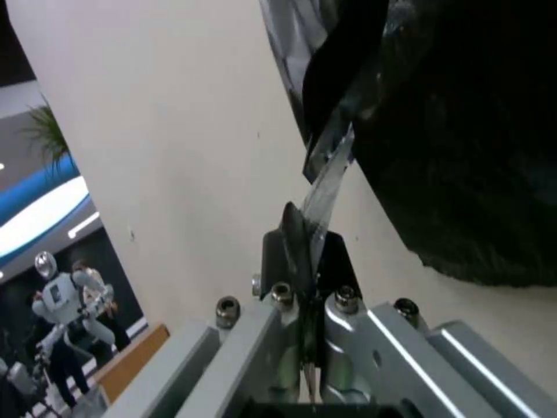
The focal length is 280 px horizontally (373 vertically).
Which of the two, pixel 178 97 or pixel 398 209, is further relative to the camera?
pixel 178 97

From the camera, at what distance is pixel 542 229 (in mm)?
221

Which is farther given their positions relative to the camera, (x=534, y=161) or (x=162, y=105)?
(x=162, y=105)

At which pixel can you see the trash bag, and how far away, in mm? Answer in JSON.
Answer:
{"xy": [465, 133], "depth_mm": 233}

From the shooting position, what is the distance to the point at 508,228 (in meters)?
0.239

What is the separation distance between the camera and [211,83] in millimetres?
514

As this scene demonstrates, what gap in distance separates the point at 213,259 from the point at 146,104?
35.1 cm

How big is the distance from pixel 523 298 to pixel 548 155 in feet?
0.509

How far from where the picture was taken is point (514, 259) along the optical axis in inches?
9.72

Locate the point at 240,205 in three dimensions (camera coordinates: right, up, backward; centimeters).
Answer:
(-8.0, 0.7, -59.1)

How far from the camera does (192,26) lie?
1.651ft

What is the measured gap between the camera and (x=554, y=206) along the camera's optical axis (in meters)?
0.209

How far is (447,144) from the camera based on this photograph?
24.7 centimetres

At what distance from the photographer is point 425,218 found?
0.988 ft

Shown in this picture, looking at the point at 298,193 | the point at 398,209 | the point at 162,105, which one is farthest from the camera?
the point at 162,105

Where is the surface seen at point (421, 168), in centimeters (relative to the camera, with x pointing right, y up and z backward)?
(14.0, 3.1, -27.4)

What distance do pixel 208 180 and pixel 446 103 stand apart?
20.08 inches

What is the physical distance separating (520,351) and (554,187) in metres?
0.188
